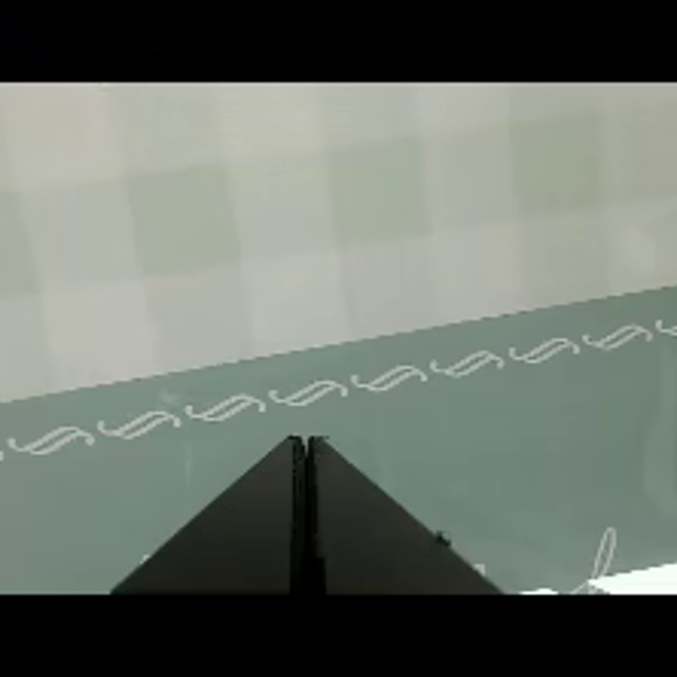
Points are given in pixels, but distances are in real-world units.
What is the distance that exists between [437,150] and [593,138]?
69 mm

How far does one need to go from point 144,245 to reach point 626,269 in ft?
0.68

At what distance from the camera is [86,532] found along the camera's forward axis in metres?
0.30

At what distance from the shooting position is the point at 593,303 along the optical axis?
0.33 meters

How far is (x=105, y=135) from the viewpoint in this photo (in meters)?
0.28

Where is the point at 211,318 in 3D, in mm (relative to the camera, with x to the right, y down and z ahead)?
(-52, -8, 299)

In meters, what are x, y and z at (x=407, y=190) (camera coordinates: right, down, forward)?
(0.028, -0.062, 0.307)

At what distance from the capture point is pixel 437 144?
0.31 m

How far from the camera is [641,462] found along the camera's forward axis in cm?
34.0

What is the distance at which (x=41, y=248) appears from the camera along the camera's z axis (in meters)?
0.28

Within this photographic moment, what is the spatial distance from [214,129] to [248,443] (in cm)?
12.9

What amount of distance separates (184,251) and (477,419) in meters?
0.14

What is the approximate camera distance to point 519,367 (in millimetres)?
325

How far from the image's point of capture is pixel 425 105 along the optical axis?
0.997ft

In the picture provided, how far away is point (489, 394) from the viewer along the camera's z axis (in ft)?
1.06

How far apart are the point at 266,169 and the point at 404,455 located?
0.443ft

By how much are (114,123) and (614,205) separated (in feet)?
0.70

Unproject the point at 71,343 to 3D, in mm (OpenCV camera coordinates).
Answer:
(-107, 2, 290)
